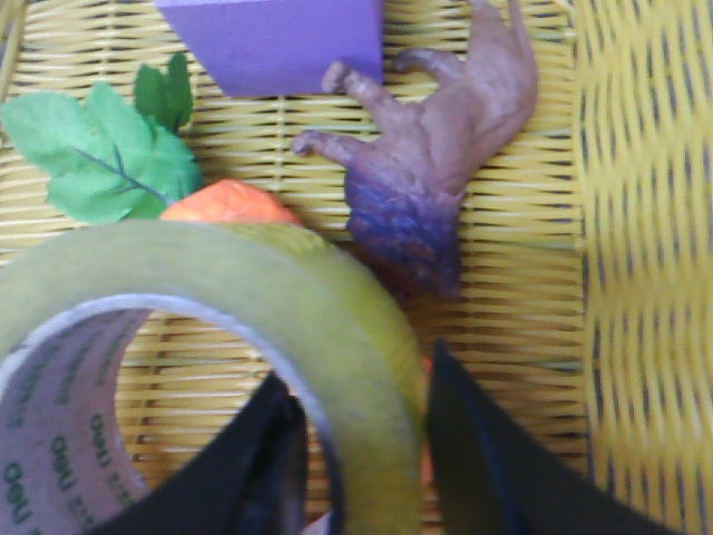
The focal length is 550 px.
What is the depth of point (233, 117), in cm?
20.5
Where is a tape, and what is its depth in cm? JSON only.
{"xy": [269, 283], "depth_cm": 9.8}
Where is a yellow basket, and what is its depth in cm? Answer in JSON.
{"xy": [580, 320], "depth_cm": 18.2}
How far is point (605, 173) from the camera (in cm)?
18.4
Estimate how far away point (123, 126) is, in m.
0.164
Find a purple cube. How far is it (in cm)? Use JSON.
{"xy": [261, 47], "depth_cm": 16.9}
